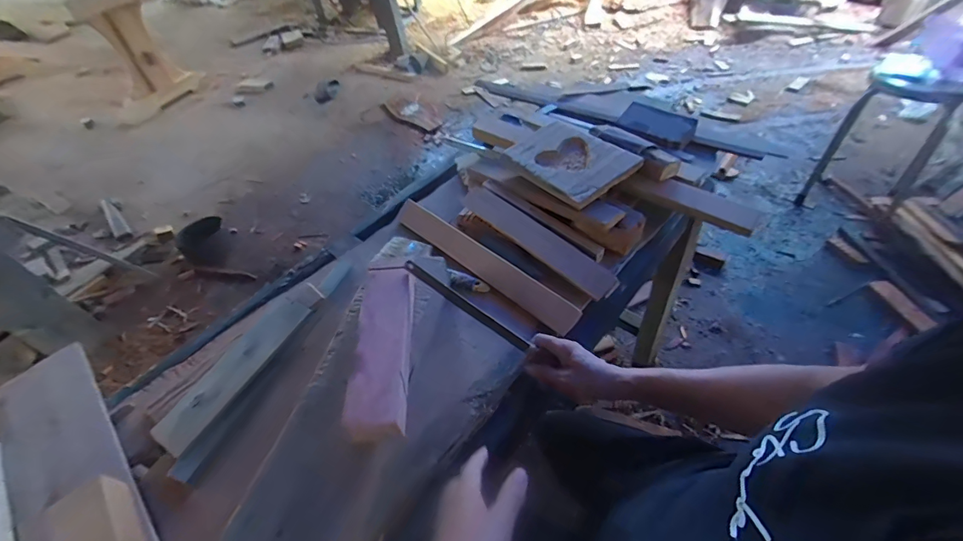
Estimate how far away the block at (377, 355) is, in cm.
51.8
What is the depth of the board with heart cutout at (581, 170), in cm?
78.5
